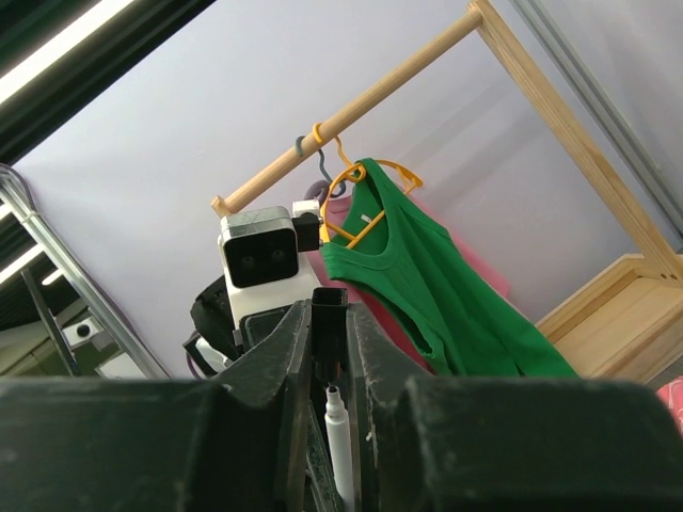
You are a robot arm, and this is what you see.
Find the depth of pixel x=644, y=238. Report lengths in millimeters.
676
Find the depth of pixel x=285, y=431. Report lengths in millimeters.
70
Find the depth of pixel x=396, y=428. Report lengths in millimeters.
47
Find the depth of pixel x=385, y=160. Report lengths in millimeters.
830
